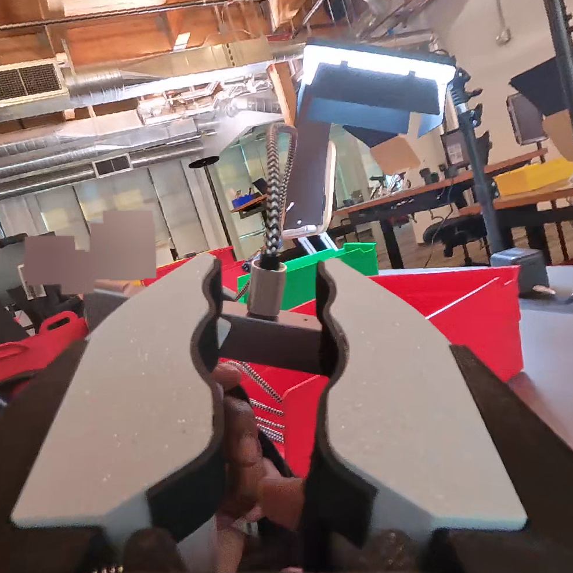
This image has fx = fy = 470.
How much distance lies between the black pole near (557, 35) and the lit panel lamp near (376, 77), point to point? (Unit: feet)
3.2
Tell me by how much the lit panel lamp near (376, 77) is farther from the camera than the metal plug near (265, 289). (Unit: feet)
2.3
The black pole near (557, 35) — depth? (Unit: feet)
4.8
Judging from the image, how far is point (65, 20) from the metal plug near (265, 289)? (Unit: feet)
14.7
